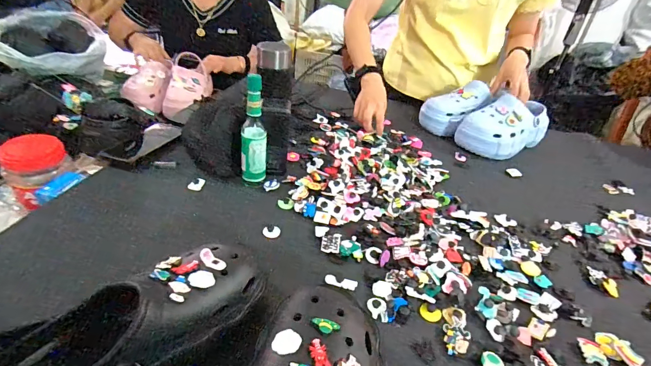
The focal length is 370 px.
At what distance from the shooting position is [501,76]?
869mm

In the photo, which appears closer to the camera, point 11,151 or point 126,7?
point 11,151

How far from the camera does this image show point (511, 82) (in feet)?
2.789

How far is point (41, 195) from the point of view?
0.562 metres

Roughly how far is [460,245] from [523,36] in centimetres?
71.5

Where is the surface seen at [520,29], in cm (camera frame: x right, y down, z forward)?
(51.3, -40.3, 96.0)

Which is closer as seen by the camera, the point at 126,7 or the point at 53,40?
the point at 53,40

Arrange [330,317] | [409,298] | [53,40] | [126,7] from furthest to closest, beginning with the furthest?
[126,7], [53,40], [409,298], [330,317]

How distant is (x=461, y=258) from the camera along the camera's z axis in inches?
20.53

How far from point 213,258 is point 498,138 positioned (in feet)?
2.137

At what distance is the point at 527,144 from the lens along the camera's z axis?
866 mm

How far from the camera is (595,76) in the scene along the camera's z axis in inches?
91.95

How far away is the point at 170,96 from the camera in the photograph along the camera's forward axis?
39.36 inches

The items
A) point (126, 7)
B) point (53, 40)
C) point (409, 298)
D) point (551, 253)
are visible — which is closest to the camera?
point (409, 298)

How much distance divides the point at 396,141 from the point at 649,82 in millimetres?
750

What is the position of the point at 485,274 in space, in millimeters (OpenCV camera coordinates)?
(224, 127, 511)

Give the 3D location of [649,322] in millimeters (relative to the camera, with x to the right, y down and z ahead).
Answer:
(419, 180, 471)

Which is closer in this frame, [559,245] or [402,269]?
[402,269]

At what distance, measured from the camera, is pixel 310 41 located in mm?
2646

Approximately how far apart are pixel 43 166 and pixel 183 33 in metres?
0.815

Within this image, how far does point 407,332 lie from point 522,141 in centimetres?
58.8

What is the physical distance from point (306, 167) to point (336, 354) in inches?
16.83

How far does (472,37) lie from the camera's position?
91.1 cm
